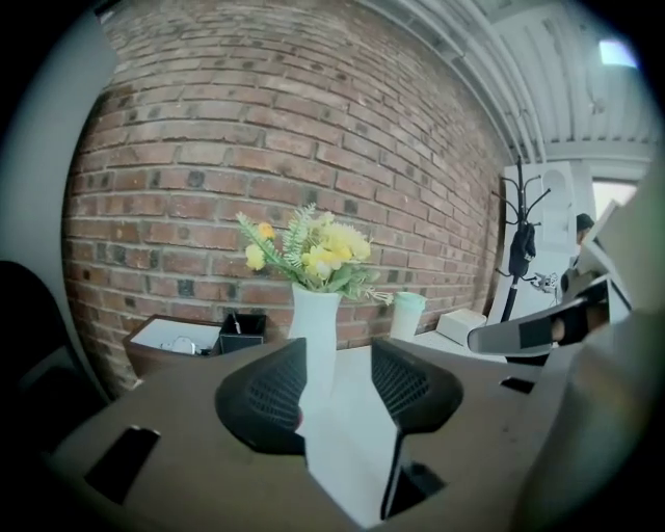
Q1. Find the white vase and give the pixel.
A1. column 314, row 321

